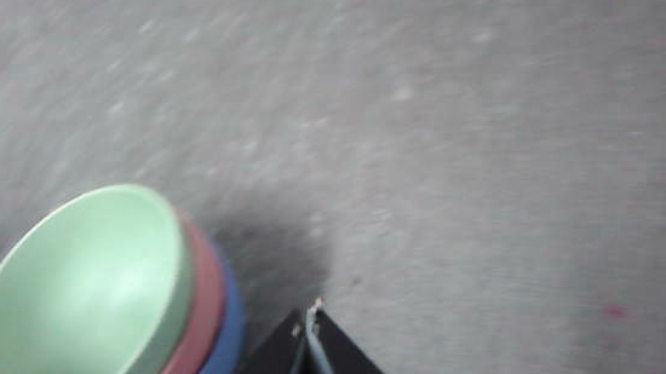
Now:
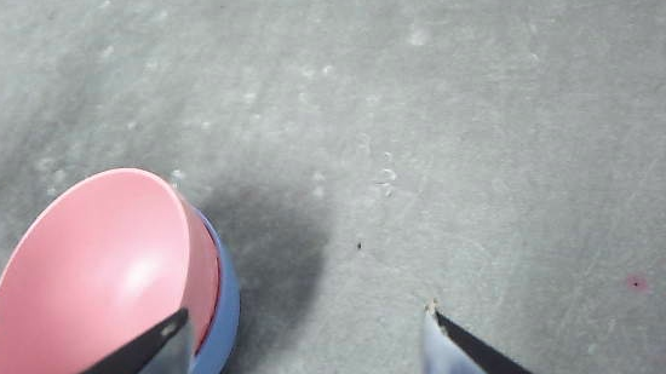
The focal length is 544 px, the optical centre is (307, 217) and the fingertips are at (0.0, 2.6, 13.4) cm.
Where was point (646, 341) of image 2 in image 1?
[627, 366]
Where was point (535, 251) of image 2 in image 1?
[520, 283]
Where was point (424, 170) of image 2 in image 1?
[415, 210]
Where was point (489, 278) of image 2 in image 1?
[479, 309]
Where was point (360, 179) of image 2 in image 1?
[355, 220]
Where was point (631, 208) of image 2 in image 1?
[608, 243]
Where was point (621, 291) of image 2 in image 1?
[602, 319]
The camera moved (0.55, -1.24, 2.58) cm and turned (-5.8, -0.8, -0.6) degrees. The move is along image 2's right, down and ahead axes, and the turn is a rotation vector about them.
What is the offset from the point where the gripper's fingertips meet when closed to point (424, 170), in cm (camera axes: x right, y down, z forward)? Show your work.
In image 1: (415, 210)
Lens distortion: small
Corrected for the turn = (415, 210) rotated by (5.8, 0.8, 0.6) degrees = (424, 156)
Shift in y = 156 - 170 = -14 px
Pixels from centre = 156 - 217 = -61 px
Depth = (focal length * move down - pixels from centre * move ahead) / shift = (544 * (-1.24) - (-61) * 2.58) / (-14) = (-674.56 - (-157.38)) / (-14) = -517.18 / (-14) = 36.9 cm
Right of the camera = (x - centre x) * depth / focal length = (424 - 307) * 36.9 / 544 = 7.9 cm
Down from the camera = (y - centre y) * depth / focal length = (170 - 217) * 36.9 / 544 = -3.2 cm
Offset = (right, down, depth) - fingertips = (7.9, -3.2, 36.9) - (0.0, 2.6, 13.4) = (7.9, -5.8, 23.5) cm
Would the fingertips close on that exact spot? no
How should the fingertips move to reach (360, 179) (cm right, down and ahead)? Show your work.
In image 1: (355, 220)
Lens distortion: small
Corrected for the turn = (355, 220) rotated by (5.8, 0.8, 0.6) degrees = (363, 165)
Shift in y = 165 - 179 = -14 px
Pixels from centre = 165 - 217 = -52 px
Depth = (focal length * move down - pixels from centre * move ahead) / shift = (544 * (-1.24) - (-52) * 2.58) / (-14) = (-674.56 - (-134.16)) / (-14) = -540.4 / (-14) = 38.6 cm
Right of the camera = (x - centre x) * depth / focal length = (360 - 307) * 38.6 / 544 = 3.8 cm
Down from the camera = (y - centre y) * depth / focal length = (179 - 217) * 38.6 / 544 = -2.7 cm
Offset = (right, down, depth) - fingertips = (3.8, -2.7, 38.6) - (0.0, 2.6, 13.4) = (3.8, -5.3, 25.2) cm
Would the fingertips close on that exact spot? no
